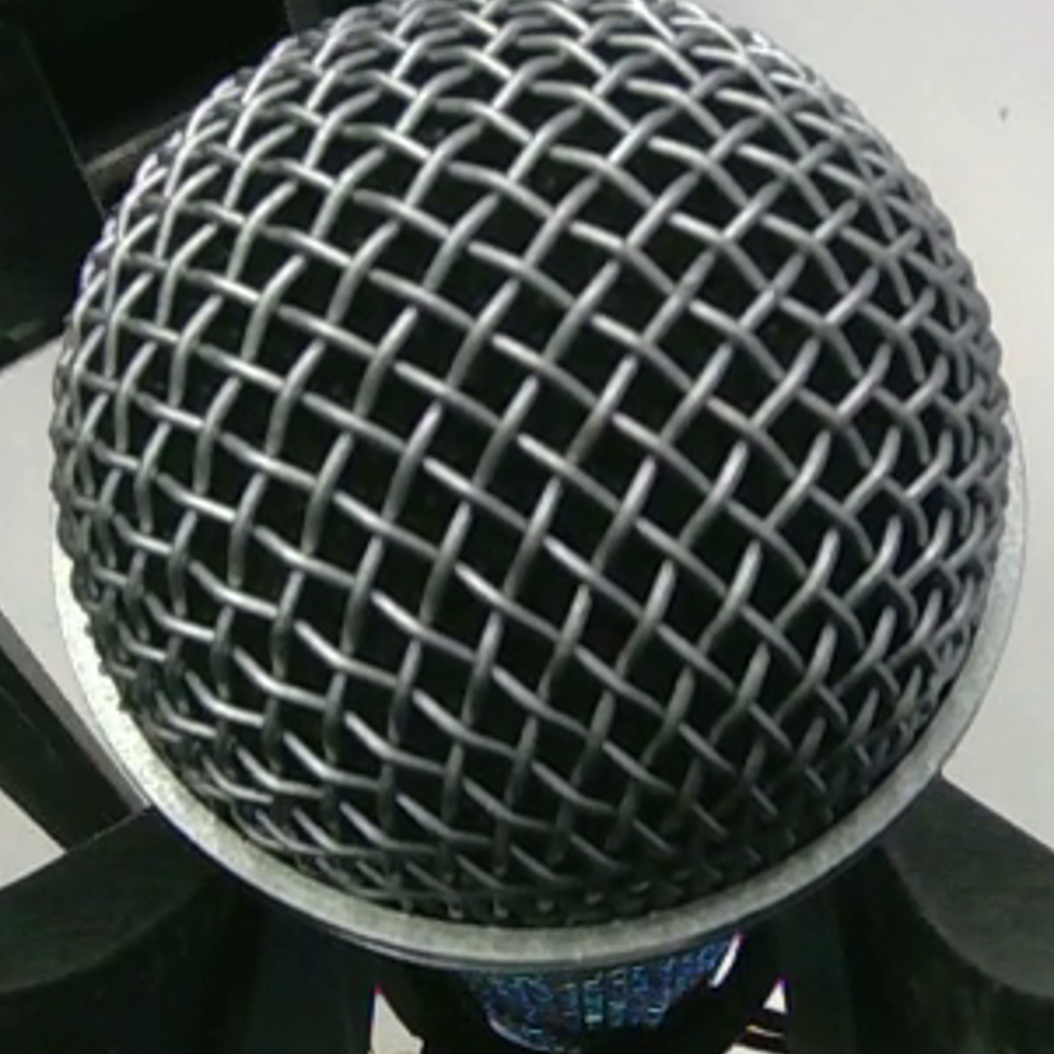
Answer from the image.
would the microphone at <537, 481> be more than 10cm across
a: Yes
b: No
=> b
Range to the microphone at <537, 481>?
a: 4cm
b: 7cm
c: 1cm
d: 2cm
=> b
